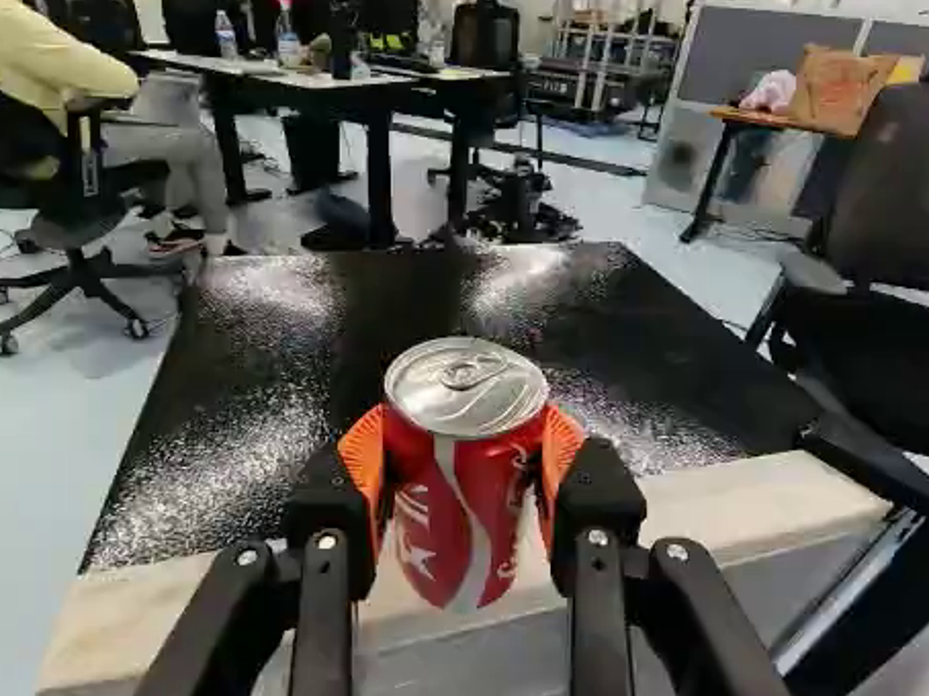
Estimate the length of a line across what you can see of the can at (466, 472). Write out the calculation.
Real span ≈ 11.0 cm
Endpoints: (466, 338), (466, 611)
Apparent span = 611 - 338 = 273 px
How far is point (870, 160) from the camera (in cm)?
111.1
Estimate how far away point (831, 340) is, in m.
1.12
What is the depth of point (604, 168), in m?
4.19
